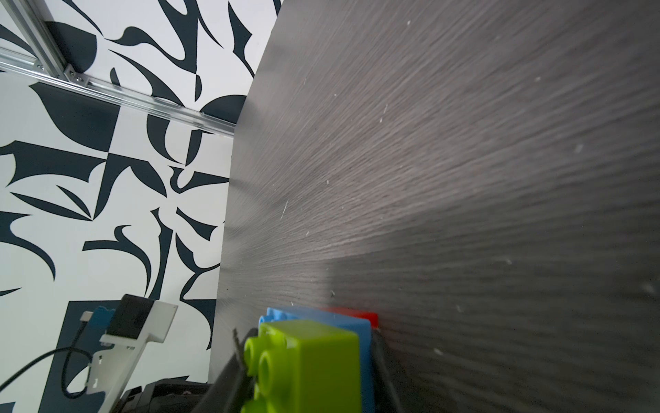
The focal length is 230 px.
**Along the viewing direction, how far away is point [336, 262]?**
about 14.6 centimetres

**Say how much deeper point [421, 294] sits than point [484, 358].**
about 2.1 centimetres

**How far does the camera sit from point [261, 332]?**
about 8.8 centimetres

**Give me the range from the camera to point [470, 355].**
about 7.3 centimetres

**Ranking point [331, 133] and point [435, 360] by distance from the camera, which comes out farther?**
point [331, 133]

